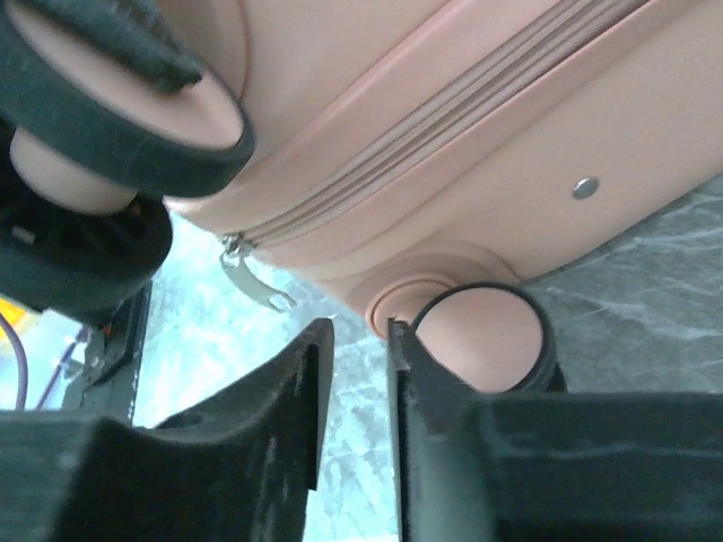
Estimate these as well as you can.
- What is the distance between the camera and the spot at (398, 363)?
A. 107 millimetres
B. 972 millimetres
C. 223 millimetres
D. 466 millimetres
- A. 107 millimetres
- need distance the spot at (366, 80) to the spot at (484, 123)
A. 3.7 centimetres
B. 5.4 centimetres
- A. 3.7 centimetres
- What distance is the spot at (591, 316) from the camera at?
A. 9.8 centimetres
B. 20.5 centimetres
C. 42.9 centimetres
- B. 20.5 centimetres
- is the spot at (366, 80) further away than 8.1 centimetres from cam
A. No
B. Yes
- B. Yes
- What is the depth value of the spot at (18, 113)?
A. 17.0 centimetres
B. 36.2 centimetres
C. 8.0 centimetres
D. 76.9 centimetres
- C. 8.0 centimetres
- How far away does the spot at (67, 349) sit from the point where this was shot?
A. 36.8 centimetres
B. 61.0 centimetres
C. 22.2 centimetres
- B. 61.0 centimetres
